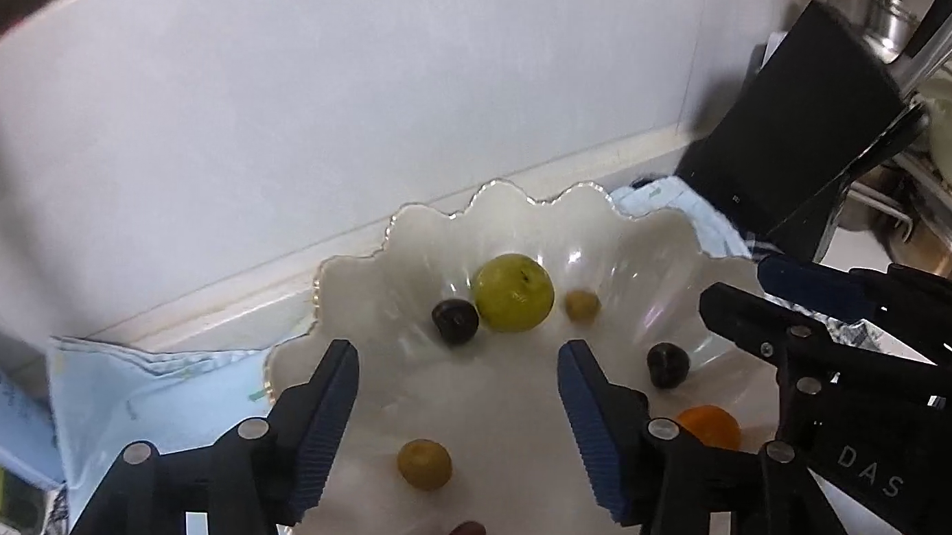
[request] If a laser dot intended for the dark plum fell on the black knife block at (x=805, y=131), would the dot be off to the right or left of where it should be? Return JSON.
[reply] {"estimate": "right"}
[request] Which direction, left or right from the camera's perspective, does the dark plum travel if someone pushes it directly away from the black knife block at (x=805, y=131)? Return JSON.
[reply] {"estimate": "left"}
